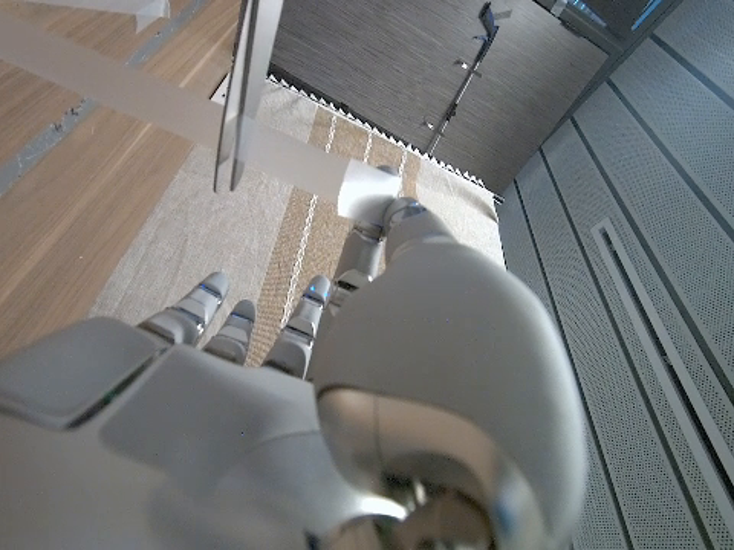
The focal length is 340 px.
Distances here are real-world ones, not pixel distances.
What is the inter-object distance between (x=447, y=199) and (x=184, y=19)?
0.77m

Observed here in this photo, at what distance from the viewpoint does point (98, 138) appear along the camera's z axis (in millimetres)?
340

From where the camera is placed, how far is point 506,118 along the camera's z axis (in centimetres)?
214.7

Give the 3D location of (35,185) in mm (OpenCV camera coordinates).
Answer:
(-291, -73, 267)

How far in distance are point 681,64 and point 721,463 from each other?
1493mm

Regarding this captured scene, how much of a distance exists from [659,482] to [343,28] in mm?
2135

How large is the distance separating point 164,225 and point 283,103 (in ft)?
1.73

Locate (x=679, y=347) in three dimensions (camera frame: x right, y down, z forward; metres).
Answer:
(1.004, 0.222, 1.242)

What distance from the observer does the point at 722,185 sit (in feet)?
4.36

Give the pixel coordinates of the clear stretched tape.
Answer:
(75, 74)

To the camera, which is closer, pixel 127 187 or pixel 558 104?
pixel 127 187

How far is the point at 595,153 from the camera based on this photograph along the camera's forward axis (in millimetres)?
1904

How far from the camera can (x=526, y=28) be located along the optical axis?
6.180 ft

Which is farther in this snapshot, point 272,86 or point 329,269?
point 272,86

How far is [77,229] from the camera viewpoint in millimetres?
353

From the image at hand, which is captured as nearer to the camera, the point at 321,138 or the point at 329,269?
the point at 329,269

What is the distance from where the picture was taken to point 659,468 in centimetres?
114.8

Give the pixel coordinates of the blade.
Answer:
(243, 92)

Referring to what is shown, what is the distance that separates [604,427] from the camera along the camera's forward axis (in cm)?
133.0
